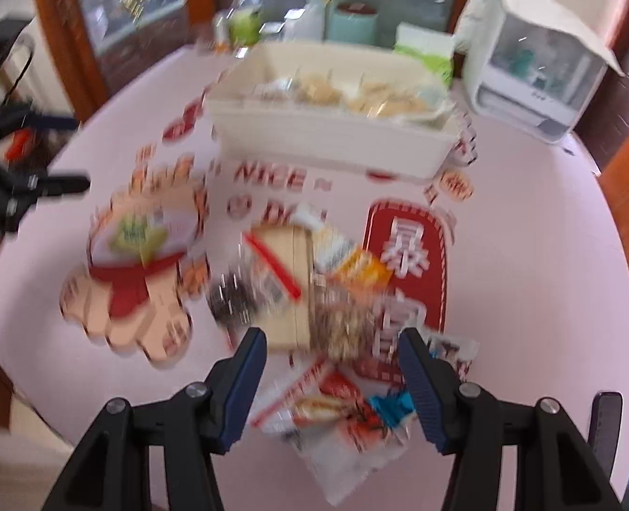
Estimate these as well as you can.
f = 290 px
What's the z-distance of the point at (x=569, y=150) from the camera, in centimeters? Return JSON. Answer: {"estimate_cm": 43.9}
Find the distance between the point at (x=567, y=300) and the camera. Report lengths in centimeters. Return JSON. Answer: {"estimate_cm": 26.6}
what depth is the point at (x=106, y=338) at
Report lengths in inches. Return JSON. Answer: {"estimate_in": 9.4}
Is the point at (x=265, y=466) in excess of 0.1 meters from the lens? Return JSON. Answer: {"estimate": true}
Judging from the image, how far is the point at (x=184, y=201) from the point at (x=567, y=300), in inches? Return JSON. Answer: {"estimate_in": 20.0}
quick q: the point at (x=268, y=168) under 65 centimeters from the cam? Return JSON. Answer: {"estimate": true}
